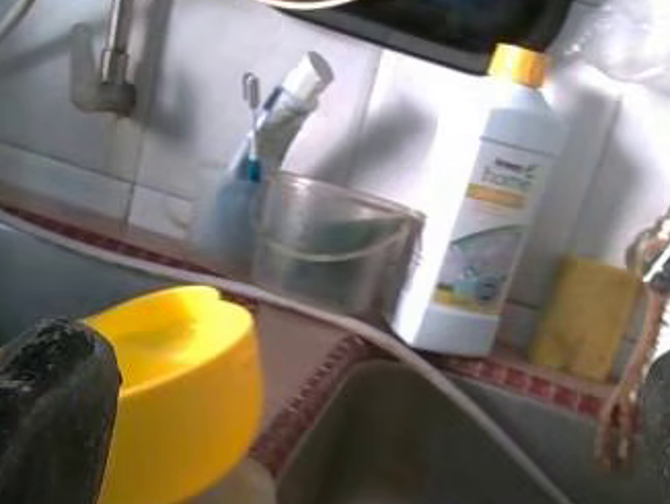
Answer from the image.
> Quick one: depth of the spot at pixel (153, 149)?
about 0.75 m
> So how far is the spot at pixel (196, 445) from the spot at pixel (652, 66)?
about 0.52 m
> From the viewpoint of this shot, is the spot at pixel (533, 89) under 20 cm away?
no
